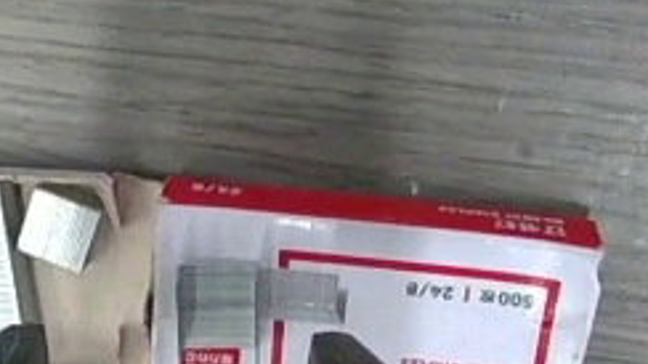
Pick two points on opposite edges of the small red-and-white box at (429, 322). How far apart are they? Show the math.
Real size ~ 6.6 cm
Edge pixels: (156, 291), (586, 341)
Size in pixels = sqrt((586 - 156)**2 + (341 - 291)**2) = 433 px
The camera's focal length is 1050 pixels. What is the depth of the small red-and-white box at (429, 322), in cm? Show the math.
Depth = focal length * real size / size in pixels = 1050 * 6.6 / 433 = 16.0 cm
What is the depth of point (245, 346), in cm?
16.9
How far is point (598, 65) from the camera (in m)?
0.157
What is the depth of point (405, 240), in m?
0.160
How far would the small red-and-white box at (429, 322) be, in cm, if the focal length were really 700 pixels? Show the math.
Depth = focal length * real size / size in pixels = 700 * 6.6 / 433 = 10.7 cm
